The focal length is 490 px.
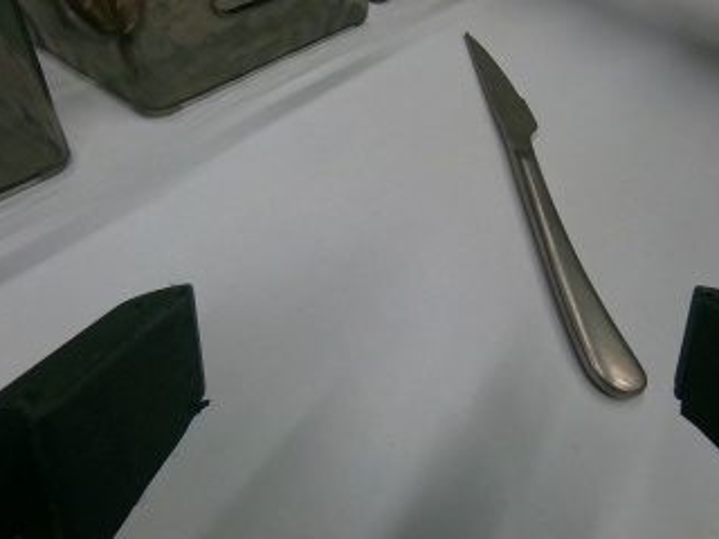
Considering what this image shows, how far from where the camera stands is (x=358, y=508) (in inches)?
4.57

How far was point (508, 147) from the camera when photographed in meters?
0.21

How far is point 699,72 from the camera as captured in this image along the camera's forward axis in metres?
0.30

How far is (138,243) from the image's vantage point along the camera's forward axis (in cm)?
15.8

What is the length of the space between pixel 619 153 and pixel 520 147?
58mm

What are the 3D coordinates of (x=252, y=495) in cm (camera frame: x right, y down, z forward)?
(-2.5, 5.3, 11.5)

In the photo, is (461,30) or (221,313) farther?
(461,30)

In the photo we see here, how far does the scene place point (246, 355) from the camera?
0.14 metres

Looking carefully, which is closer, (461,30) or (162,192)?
(162,192)

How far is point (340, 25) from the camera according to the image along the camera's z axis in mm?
258

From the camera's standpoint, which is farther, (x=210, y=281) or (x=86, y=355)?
(x=210, y=281)

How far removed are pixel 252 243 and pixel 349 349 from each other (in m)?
0.05

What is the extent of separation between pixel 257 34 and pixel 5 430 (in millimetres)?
199

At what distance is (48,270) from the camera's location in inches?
5.80

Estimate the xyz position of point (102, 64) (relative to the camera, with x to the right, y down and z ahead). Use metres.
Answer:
(-0.098, -0.079, 0.192)

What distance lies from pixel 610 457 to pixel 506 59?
22.7 cm

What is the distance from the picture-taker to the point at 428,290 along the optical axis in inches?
6.31
